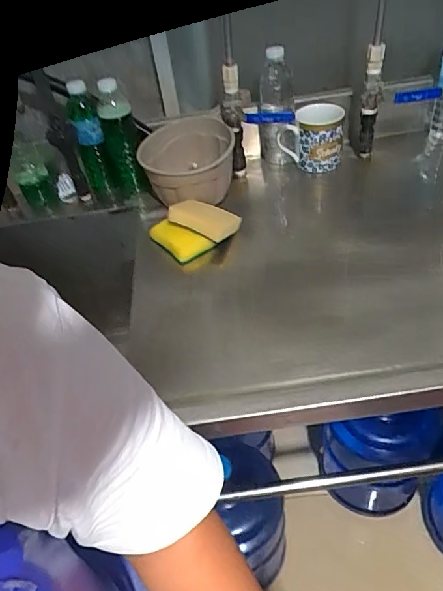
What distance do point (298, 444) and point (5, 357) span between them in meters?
1.341

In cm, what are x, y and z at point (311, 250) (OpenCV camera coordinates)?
(14.6, -7.4, 75.0)

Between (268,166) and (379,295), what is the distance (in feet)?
1.465

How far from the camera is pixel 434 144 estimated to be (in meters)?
0.945

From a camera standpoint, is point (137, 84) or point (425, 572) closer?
point (137, 84)

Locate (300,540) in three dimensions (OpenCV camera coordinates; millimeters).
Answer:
(214, 662, 1243)

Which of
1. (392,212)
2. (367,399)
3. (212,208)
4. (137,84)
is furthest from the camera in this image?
(137,84)

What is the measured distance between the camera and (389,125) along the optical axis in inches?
36.96

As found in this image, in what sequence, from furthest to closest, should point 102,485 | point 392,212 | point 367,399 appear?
1. point 392,212
2. point 367,399
3. point 102,485

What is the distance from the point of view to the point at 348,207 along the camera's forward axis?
97.1cm

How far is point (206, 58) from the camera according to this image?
910 millimetres

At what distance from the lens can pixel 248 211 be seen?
2.877 ft

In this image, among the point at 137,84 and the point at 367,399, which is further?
the point at 137,84

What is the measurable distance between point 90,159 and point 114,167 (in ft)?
0.163

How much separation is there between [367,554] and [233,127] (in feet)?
3.671

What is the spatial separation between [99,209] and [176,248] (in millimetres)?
277

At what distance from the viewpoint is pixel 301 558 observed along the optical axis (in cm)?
121.4

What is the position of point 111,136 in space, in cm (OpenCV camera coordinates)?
(-21.1, -30.4, 87.8)

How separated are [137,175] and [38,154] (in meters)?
0.211

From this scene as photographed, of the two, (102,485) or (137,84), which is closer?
(102,485)

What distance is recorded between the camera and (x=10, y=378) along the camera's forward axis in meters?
0.206

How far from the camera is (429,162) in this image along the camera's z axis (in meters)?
1.028

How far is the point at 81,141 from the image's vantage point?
0.896 meters
